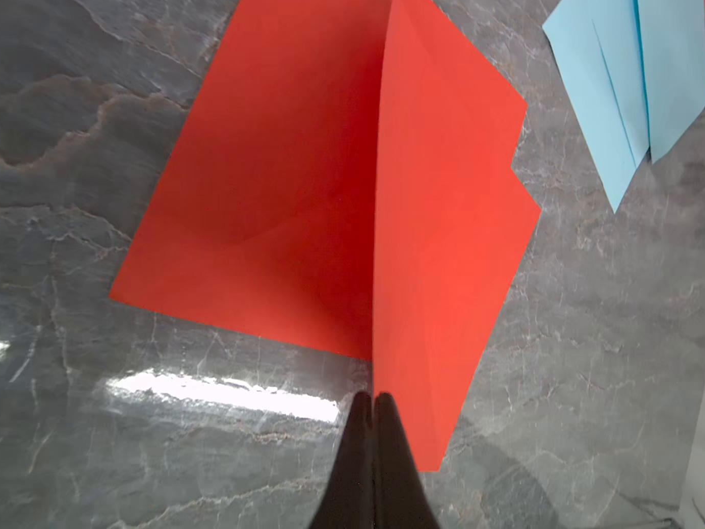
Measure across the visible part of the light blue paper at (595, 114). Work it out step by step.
Actual size ≈ 18.7 cm
Edges: (560, 1), (621, 196)
Size in the image = √((621 - 560)² + (196 - 1)²) = 204 px
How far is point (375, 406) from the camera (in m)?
0.090
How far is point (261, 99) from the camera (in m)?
0.151
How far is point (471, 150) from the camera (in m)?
0.222
